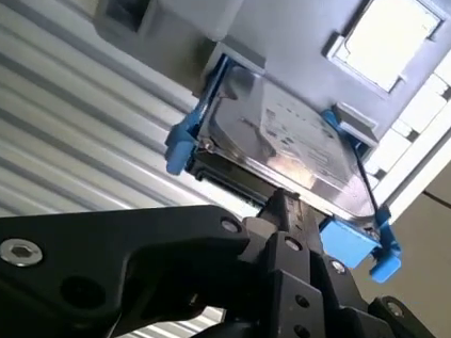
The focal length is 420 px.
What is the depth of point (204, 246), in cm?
10.1
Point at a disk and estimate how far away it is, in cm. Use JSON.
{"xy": [276, 139], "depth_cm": 21.3}
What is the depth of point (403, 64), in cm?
28.6
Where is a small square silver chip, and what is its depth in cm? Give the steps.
Pixel: (388, 31)
Endpoints: (359, 18), (414, 55)
Span in pixels = sqrt((414 - 359)^2 + (55 - 18)^2) = 66 px
Physical span ≈ 4.4 cm
Depth = focal length * physical span / span in pixels = 420 * 4.4 / 66 = 28.0 cm
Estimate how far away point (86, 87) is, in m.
0.311
